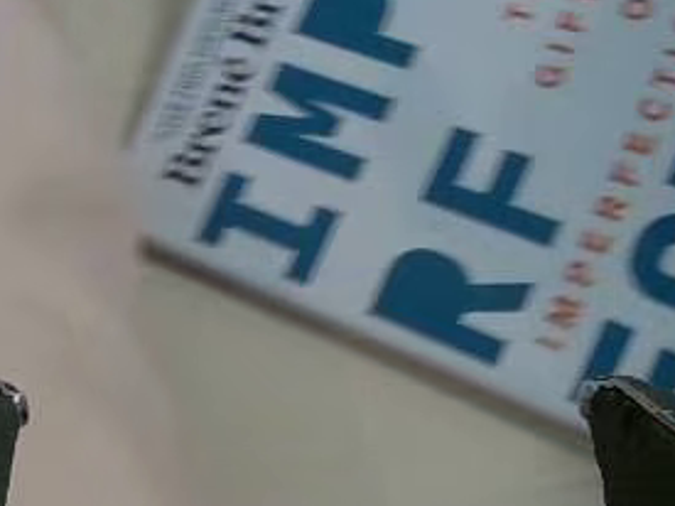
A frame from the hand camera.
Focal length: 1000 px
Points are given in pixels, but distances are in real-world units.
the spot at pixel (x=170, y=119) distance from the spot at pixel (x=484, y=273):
0.114 metres
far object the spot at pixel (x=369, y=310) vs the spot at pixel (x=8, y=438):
The spot at pixel (x=369, y=310)
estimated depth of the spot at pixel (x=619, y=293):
0.293 metres
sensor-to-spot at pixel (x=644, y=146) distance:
0.301 metres
